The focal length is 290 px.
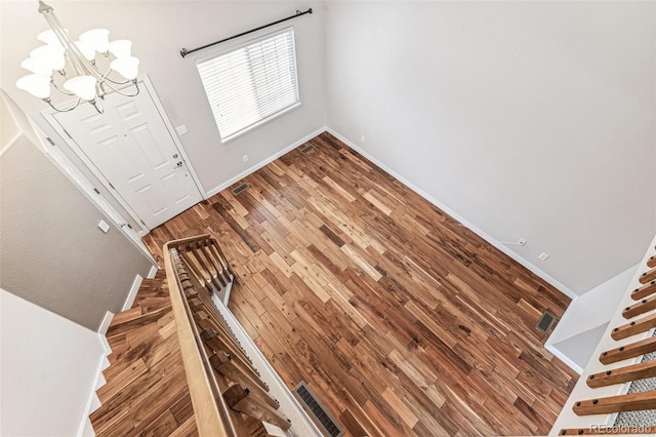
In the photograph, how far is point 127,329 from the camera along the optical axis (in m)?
2.45

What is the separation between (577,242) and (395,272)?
1.93 meters

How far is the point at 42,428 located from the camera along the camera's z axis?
161 cm

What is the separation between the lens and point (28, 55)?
7.76 ft

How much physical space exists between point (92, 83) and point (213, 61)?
2.09m

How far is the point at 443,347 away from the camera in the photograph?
3.06 meters

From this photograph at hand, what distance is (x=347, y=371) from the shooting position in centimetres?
291

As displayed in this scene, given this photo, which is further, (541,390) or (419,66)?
(419,66)

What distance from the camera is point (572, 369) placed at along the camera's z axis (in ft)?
9.52

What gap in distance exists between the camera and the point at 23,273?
1.94m

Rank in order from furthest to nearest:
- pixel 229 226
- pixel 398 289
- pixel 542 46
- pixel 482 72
pixel 229 226
pixel 398 289
pixel 482 72
pixel 542 46

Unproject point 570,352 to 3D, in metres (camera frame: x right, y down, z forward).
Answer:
(2.45, 1.35, 2.90)

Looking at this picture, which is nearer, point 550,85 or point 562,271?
point 550,85

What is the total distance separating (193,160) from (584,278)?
4955mm

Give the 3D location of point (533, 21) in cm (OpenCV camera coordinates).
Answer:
(172, -165, 240)

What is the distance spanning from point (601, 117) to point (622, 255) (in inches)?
53.7

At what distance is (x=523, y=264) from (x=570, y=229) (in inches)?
30.5

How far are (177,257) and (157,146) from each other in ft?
6.99

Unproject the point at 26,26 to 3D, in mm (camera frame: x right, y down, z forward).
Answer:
(-2375, -1512, 2254)

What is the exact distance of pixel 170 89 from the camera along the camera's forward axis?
3.27 metres

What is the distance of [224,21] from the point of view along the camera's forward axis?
3207 mm

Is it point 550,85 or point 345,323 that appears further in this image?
point 345,323

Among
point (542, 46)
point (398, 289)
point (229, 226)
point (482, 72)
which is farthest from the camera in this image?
point (229, 226)
